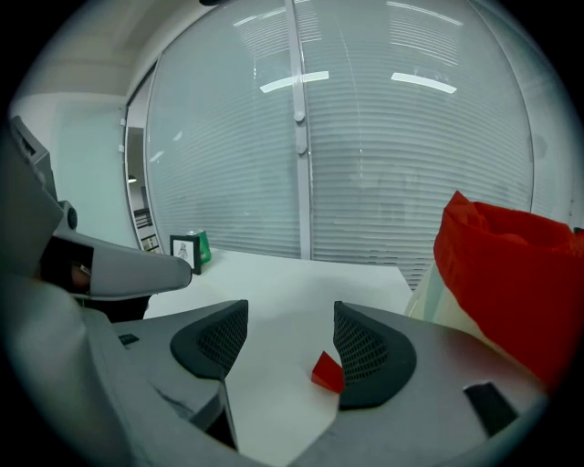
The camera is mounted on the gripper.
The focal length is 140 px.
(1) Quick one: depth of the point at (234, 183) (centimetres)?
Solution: Its depth is about 45.0 cm.
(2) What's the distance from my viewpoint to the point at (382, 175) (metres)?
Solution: The depth is 0.309 m.
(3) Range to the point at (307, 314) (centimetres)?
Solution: Maybe 21.9 cm.
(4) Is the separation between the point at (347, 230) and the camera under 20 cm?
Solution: no
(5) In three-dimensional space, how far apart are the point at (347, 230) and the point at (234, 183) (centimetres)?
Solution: I'd say 40.3 cm.
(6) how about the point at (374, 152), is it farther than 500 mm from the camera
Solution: no
